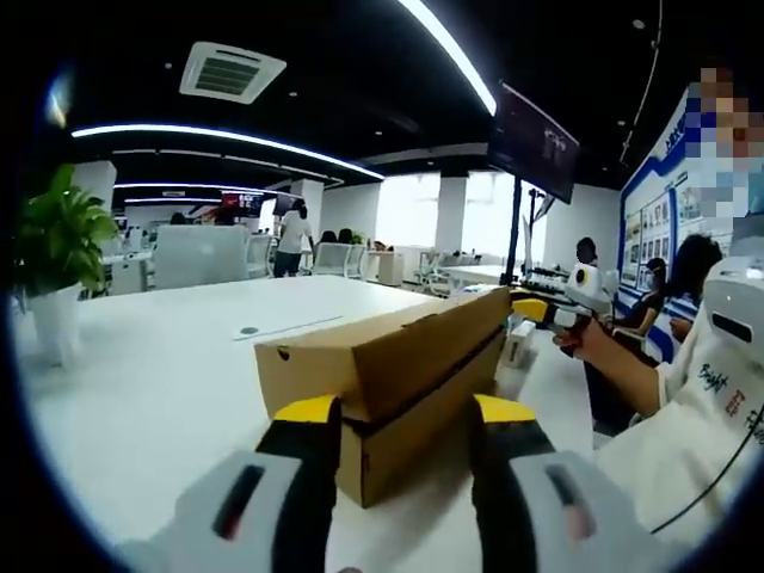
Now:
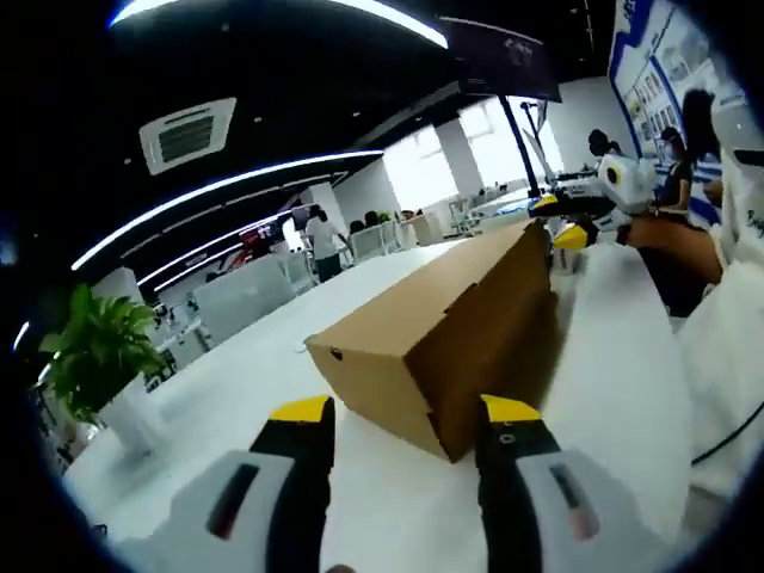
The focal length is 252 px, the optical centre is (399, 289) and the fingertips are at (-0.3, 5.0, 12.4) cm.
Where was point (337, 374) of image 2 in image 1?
[274, 374]
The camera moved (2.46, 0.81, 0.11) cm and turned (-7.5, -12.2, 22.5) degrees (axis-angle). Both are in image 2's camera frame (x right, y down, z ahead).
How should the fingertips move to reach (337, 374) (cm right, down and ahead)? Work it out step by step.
Same point in image 1: (274, 374)
Lens distortion: too large to triangulate
Depth by eye: about 20.6 cm
Right of the camera: about -5.5 cm
Down from the camera: about 7.4 cm
Offset = (right, down, depth) - fingertips = (-5.5, 7.4, 20.6) - (-0.3, 5.0, 12.4) = (-5.2, 2.4, 8.2) cm
Between the fingers? no
